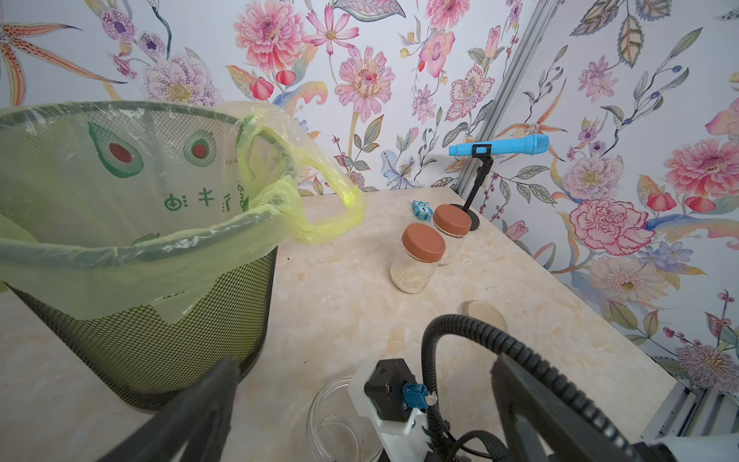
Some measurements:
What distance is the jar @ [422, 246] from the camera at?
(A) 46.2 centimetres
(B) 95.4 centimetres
A

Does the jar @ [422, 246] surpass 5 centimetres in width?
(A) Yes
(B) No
A

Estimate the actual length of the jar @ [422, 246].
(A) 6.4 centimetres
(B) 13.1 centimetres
B

